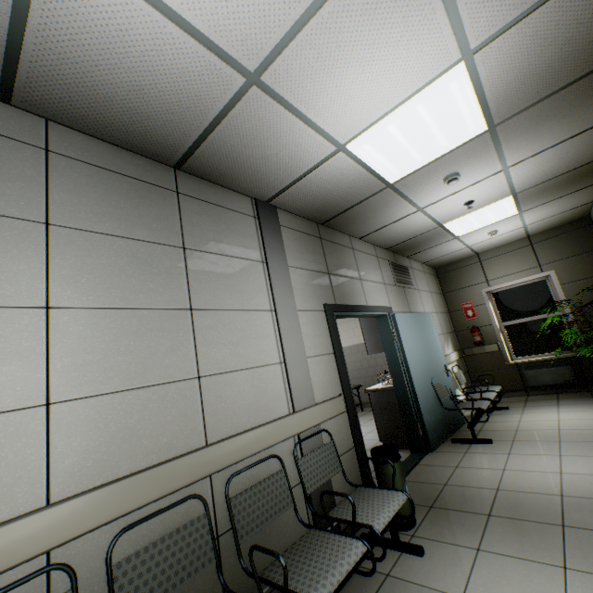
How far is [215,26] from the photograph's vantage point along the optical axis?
59.2 inches

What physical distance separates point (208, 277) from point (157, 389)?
91cm

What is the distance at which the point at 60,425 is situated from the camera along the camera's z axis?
145 cm

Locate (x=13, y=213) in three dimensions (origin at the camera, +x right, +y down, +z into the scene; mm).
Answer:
(-1491, -437, 1562)

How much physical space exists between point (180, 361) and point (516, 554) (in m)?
2.70

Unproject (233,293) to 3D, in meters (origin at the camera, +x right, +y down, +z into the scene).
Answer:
(-0.53, -0.03, 2.50)

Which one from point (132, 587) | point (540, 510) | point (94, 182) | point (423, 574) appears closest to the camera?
point (132, 587)

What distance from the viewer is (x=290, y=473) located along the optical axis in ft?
7.84

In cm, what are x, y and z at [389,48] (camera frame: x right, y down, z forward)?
(56, -150, 179)

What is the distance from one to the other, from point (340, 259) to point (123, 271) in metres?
2.79

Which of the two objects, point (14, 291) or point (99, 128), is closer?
point (14, 291)

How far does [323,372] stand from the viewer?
3.08 metres

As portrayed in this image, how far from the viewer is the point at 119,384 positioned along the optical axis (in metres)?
1.69

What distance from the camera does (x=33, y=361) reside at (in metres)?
1.45

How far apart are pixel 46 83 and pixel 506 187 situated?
4.77 m

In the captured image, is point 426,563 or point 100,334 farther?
point 426,563

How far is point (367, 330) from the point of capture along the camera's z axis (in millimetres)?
5117

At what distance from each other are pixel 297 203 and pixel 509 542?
3450 mm

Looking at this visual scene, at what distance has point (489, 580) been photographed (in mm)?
1916

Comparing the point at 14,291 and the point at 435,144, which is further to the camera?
the point at 435,144

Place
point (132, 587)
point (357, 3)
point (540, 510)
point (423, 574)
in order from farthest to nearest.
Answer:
point (540, 510), point (423, 574), point (357, 3), point (132, 587)

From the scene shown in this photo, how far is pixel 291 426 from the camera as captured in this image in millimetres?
2473

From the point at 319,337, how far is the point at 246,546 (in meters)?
1.82
